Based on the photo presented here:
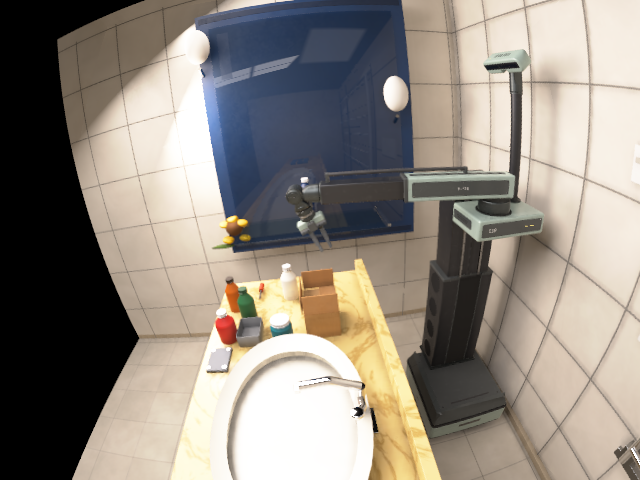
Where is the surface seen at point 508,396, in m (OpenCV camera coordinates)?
(1.202, 0.998, 1.585)

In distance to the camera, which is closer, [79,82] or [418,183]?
[418,183]

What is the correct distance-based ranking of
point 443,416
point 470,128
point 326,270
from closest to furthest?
point 326,270 → point 443,416 → point 470,128

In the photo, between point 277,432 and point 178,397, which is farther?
point 178,397

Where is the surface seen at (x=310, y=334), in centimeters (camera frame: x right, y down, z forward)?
(-3.9, 38.5, 124.2)

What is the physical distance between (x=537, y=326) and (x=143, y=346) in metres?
3.055

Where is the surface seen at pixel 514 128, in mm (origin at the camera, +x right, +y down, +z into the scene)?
(832, -477, 1111)

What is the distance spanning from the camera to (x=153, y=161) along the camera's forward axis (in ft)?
6.423

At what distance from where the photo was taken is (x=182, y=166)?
199.2 centimetres

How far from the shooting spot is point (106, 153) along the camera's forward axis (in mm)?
1891

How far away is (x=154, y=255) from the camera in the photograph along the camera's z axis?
2251 millimetres

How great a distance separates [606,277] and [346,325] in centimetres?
111.9

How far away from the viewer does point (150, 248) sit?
2225 mm

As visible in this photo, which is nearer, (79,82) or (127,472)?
(127,472)

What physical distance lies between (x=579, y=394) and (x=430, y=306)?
966 mm

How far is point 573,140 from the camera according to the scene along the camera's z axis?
958mm

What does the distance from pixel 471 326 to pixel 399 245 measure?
90.6cm

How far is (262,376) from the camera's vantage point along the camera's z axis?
106.6cm

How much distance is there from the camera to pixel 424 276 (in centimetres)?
248.2

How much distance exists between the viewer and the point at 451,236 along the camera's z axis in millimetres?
1380

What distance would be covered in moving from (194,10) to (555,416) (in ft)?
10.381

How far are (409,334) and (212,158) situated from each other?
2.000 meters

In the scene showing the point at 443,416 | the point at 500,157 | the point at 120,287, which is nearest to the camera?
the point at 443,416
